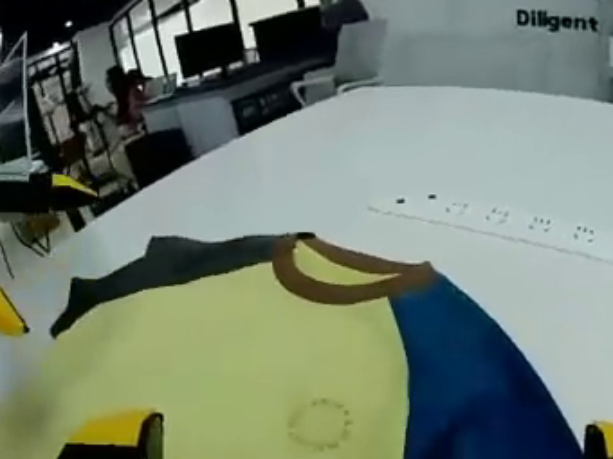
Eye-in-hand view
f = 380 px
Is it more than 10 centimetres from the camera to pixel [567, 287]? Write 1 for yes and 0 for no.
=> 1
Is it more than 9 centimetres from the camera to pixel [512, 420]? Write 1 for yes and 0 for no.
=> 1
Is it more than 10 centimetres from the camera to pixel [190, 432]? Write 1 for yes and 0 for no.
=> 1
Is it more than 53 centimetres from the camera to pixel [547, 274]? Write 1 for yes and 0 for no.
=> 0
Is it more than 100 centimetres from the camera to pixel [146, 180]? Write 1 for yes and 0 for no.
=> 1
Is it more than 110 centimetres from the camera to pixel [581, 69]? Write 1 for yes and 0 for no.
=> 1
